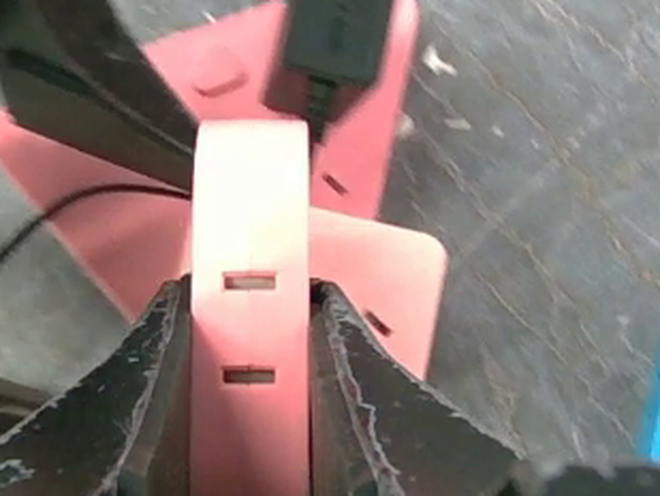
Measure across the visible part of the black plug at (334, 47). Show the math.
True size ~ 2.5 cm
Opposite edges: (283, 34), (381, 59)
Size in the image = sqrt((381 - 283)**2 + (59 - 34)**2) = 101 px
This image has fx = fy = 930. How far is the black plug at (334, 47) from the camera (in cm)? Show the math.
Depth = focal length * true size / size in the image = 930 * 2.5 / 101 = 23.0 cm
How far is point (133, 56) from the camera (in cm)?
19.3
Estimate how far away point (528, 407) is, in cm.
28.5
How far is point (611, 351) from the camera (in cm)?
28.6
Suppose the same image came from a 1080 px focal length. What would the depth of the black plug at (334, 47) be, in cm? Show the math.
Depth = focal length * true size / size in the image = 1080 * 2.5 / 101 = 26.7 cm
